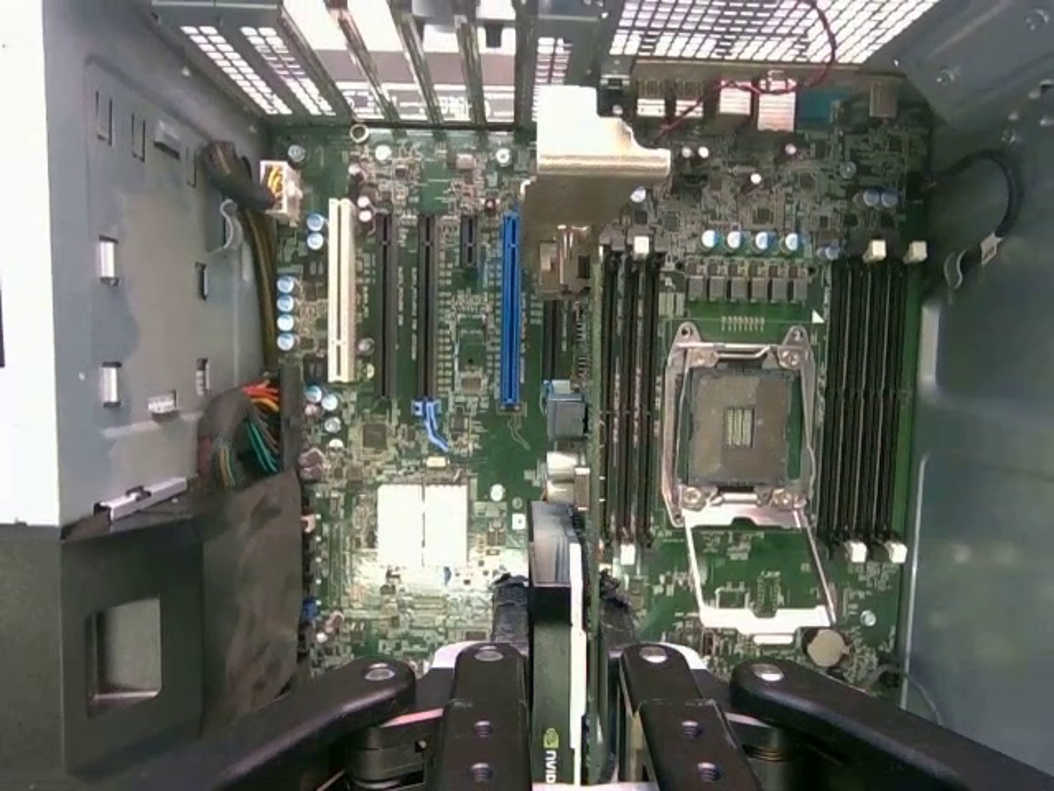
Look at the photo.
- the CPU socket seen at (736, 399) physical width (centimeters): 8
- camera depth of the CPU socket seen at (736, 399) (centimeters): 32
